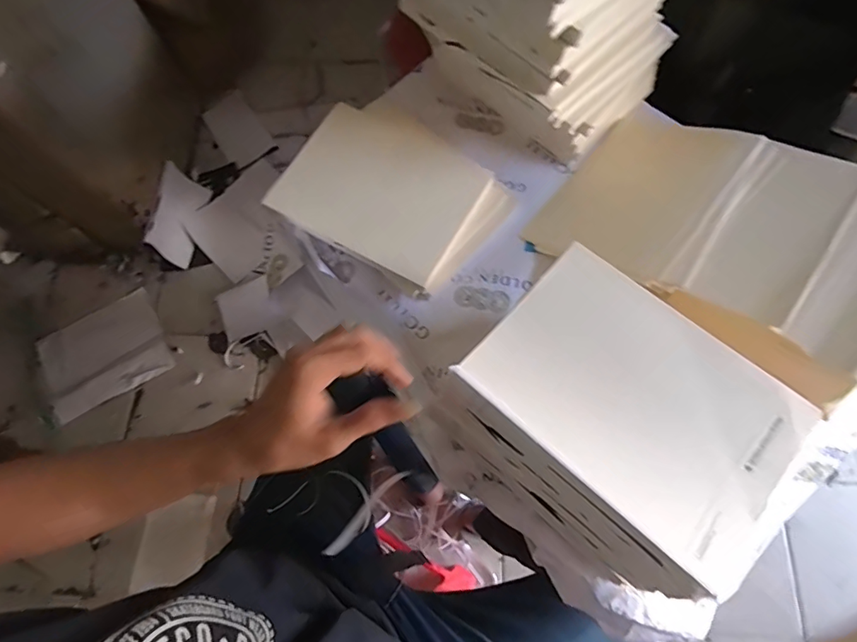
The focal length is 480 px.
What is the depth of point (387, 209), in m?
0.555
